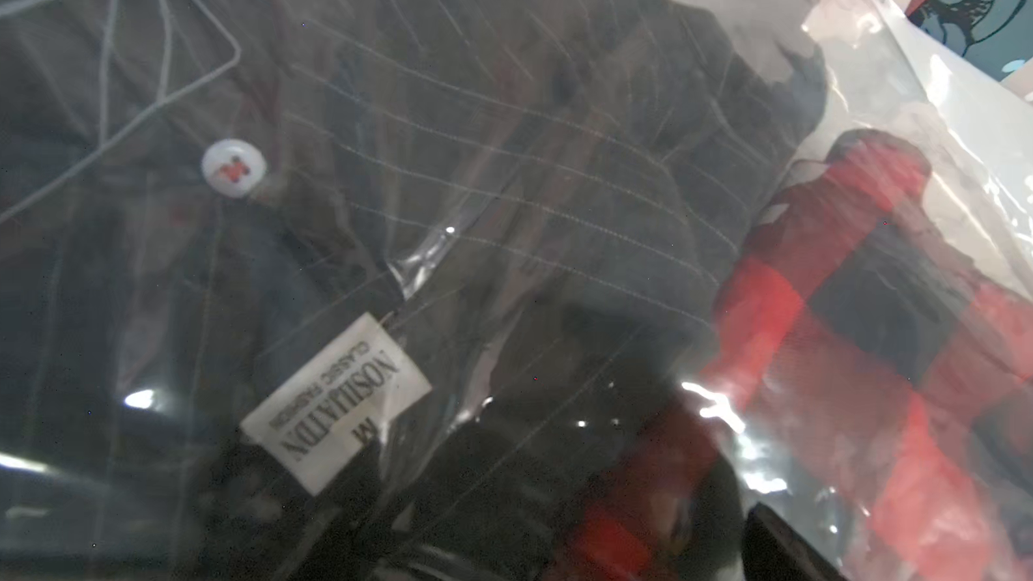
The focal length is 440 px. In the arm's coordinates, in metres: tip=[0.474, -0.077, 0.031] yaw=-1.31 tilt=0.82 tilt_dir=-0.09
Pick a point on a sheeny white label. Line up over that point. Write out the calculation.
Sheeny white label: at (323, 416)
Going straight down, the gripper lands at: (540, 524)
Offset right in the picture: about -0.045 m
Offset up in the picture: about 0.021 m
Picture right, in the arm's axes = (cos(yaw), sin(yaw)) = (cos(-1.31), sin(-1.31)) = (0.258, -0.966)
Picture up, in the arm's axes = (-sin(yaw), cos(yaw)) = (0.966, 0.258)
Move = offset right * picture right + offset up * picture up = -0.045 * (0.258, -0.966) + 0.021 * (0.966, 0.258) = (0.009, 0.049) m
Goal = tip + move = (0.474, -0.077) + (0.009, 0.049) = (0.483, -0.028) m
Length of the move = sqrt(0.009^2 + 0.049^2) = 0.050 m
Already lined up (within 0.02 m)? 0.050 >= 0.02, so no
